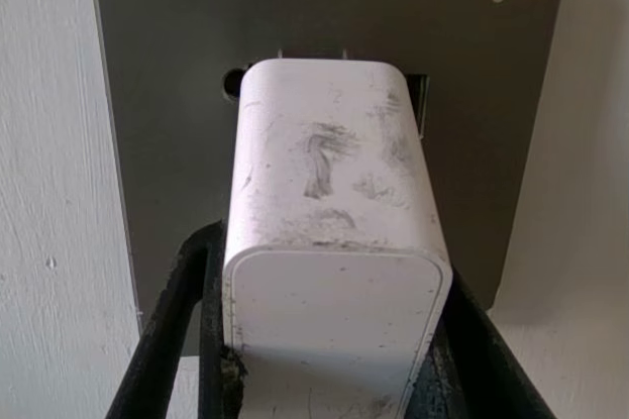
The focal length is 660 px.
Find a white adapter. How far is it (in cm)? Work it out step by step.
Location: (335, 285)
Opposite edges: (225, 258), (450, 267)
Apparent span = sqrt((450 - 225)^2 + (267 - 258)^2) = 225 px
Actual span ≈ 3.0 cm
Distance = focal length * actual span / apparent span = 660 * 3.0 / 225 = 8.8 cm
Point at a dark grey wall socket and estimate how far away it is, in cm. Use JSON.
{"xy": [447, 15], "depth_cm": 12.2}
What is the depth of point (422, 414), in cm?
10.0
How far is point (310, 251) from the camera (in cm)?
8.8
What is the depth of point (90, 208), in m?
0.148
